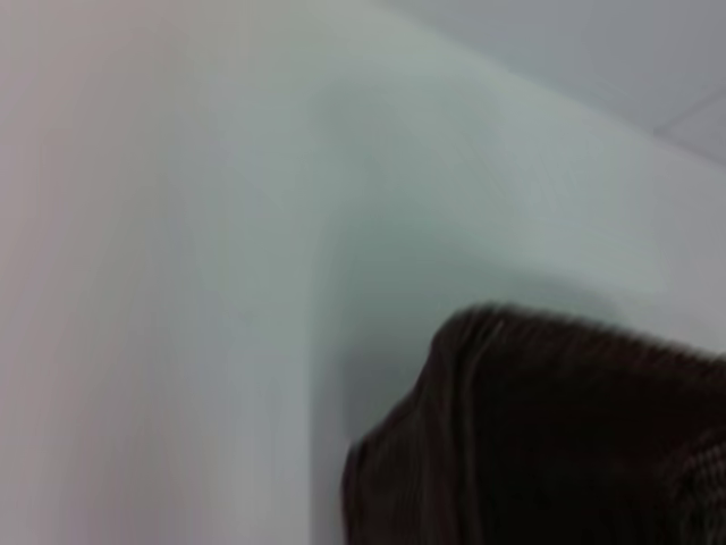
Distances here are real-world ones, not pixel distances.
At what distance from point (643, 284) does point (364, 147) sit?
233mm

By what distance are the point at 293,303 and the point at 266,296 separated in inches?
0.57

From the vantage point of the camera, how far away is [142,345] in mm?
287

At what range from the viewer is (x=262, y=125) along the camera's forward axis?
0.36m

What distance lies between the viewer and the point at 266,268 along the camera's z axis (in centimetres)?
33.3

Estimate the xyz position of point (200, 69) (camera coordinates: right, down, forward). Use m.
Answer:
(-0.079, -0.105, 0.354)

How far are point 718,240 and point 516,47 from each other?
24.1 cm

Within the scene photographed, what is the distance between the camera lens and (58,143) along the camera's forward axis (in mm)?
302

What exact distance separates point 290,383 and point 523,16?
0.955 ft

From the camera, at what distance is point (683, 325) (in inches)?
19.61

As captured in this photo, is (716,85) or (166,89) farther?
(716,85)

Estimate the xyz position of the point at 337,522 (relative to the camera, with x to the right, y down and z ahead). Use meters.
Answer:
(-0.008, 0.110, 0.308)

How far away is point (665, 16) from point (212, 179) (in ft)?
1.02

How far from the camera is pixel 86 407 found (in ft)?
0.88

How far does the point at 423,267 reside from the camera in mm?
387

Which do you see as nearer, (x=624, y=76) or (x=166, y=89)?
(x=166, y=89)

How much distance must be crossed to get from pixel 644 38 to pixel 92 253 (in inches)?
14.86

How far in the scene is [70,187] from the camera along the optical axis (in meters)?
0.30

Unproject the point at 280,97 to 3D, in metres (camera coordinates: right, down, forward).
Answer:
(-0.040, -0.097, 0.376)

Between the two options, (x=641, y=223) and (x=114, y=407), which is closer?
(x=114, y=407)

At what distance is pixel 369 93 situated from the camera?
16.20 inches
